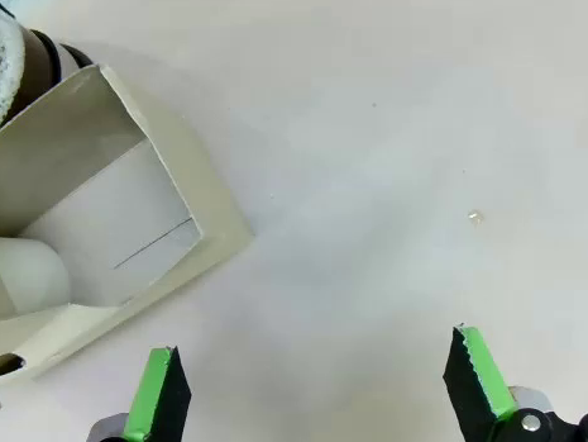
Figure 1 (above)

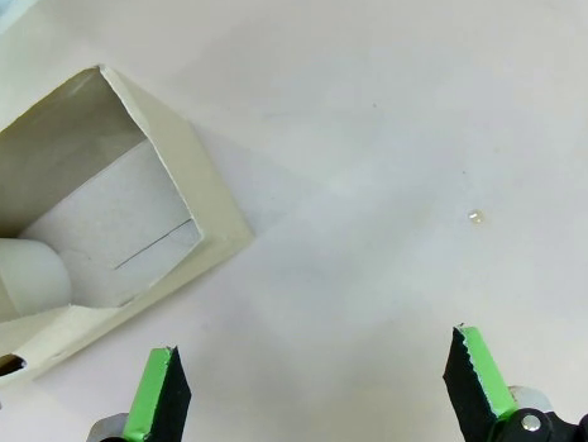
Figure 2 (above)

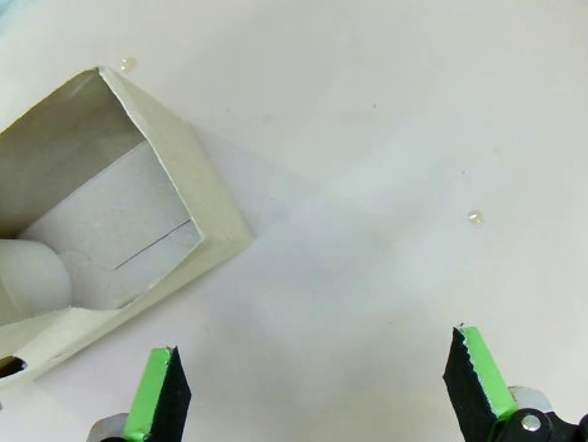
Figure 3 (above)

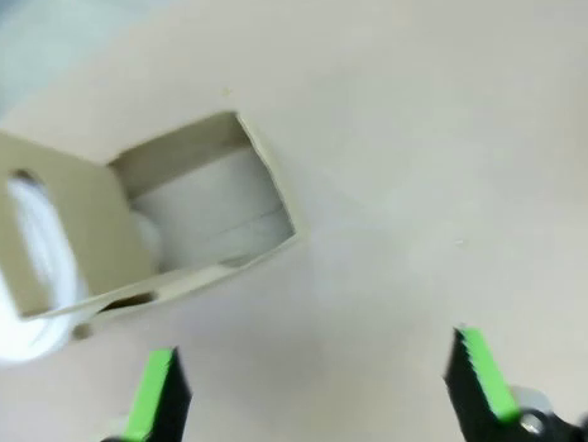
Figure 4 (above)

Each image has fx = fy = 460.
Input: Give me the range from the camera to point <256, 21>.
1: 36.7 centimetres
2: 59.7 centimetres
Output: 1
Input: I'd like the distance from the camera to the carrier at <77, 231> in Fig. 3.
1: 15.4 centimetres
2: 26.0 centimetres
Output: 2
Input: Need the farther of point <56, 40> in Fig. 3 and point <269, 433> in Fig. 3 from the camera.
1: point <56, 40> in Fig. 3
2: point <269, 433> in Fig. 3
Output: 1
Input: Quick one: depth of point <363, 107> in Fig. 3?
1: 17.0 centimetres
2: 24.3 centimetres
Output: 2
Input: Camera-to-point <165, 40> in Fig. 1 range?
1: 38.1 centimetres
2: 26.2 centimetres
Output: 2
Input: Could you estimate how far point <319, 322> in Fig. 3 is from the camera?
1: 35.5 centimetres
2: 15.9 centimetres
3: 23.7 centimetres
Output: 3
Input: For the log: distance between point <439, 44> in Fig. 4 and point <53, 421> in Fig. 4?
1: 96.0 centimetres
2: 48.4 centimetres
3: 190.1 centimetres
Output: 2
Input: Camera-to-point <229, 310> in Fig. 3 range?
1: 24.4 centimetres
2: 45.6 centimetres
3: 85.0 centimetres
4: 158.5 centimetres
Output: 1
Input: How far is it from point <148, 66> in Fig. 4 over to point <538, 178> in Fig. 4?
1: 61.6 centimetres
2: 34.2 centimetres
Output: 2
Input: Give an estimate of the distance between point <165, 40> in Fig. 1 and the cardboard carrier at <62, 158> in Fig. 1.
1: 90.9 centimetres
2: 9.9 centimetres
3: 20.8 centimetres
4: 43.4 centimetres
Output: 2
